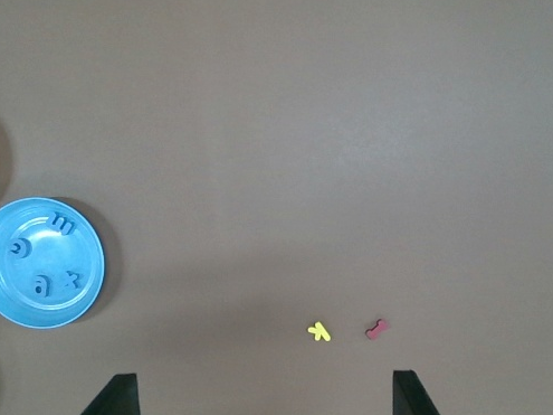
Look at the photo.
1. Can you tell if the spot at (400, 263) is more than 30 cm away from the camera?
yes
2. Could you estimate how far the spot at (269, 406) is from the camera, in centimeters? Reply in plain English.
That's 66.4 cm.
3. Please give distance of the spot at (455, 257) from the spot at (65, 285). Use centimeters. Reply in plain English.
Just about 59.5 cm.
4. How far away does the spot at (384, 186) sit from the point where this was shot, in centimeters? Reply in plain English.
Close to 63.9 cm.
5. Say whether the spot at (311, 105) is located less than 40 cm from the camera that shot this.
no
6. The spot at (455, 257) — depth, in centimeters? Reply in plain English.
Looks like 63.6 cm.
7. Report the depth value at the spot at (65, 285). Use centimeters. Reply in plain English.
Approximately 66.9 cm.
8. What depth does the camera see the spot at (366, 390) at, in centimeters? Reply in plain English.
Close to 65.3 cm.
